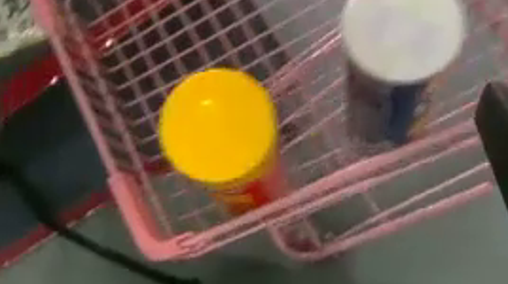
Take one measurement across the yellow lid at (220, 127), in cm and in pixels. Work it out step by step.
True size ≈ 6.7 cm
Endpoints: (160, 127), (275, 127)
Size in the image = 275 − 160 = 115 px
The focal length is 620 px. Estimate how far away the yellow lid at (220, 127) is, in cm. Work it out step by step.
Depth = focal length × true size / size in the image = 620 × 6.7 / 115 = 36.1 cm
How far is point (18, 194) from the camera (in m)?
1.225
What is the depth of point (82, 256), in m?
1.229
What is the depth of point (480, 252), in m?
0.970
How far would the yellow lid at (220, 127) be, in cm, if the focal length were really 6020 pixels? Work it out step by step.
Depth = focal length × true size / size in the image = 6020 × 6.7 / 115 = 350.7 cm
